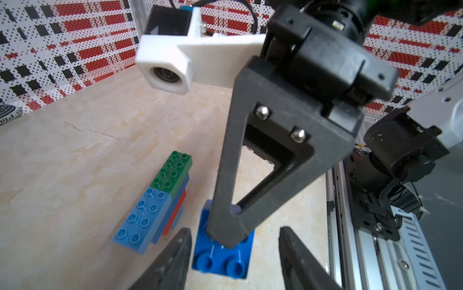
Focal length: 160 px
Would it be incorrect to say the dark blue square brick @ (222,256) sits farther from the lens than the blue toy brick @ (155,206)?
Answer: Yes
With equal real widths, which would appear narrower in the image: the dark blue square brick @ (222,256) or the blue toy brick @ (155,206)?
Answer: The blue toy brick
